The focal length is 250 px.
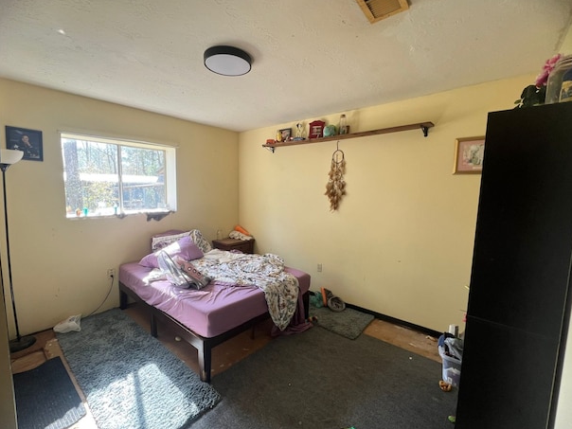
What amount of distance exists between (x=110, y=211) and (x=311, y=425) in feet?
10.2

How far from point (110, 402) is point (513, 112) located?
9.48 feet

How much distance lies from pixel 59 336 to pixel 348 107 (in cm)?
396

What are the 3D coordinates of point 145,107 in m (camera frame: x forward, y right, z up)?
(3.08, -1.72, 1.31)

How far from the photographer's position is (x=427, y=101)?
2.57m

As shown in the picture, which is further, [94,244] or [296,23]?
[94,244]

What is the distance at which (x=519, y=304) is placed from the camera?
42.9 inches

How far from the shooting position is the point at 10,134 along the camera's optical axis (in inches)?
91.2

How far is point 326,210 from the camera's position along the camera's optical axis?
338 centimetres

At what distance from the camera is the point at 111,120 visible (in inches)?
116

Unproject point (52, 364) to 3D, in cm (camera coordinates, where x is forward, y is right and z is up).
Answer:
(208, -195, -126)

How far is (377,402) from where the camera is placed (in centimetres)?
177

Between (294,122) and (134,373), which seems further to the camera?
(294,122)

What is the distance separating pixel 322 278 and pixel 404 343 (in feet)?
4.17

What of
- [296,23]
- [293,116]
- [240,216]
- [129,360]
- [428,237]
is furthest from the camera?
[240,216]

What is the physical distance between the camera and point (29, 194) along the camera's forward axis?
96.5 inches

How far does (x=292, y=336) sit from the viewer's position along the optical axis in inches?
100

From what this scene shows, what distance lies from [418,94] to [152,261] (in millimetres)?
3434

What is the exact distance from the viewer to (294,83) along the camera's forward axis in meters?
2.30

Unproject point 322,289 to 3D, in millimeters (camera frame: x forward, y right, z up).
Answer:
(3304, 490, -1002)

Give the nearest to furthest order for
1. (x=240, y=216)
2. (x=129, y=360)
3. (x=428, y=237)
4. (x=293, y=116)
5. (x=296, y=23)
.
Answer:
(x=296, y=23), (x=129, y=360), (x=428, y=237), (x=293, y=116), (x=240, y=216)

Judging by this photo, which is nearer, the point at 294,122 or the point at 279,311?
the point at 279,311

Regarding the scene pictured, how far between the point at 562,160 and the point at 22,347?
399 cm
